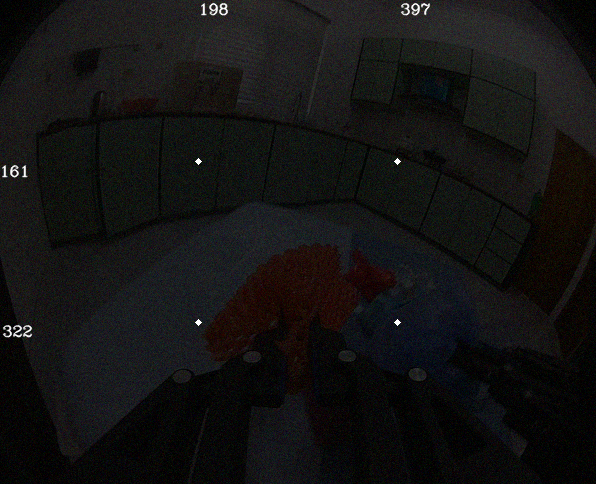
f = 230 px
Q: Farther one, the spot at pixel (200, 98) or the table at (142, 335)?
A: spot at pixel (200, 98)
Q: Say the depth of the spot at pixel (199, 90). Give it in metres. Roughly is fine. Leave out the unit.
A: 1.2
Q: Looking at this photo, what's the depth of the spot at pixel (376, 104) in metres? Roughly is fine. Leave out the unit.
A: 2.4
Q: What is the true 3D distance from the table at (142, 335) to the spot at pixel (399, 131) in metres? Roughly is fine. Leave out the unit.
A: 3.3
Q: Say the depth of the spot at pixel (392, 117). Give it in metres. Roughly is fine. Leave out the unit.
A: 2.5
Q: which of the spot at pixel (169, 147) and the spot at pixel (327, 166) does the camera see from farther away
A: spot at pixel (327, 166)
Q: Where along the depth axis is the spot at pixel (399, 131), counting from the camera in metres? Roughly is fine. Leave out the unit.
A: 2.5
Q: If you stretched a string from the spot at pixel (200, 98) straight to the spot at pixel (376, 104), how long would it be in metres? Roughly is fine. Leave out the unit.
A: 2.2
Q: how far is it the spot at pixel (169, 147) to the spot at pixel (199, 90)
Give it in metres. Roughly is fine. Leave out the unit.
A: 0.5
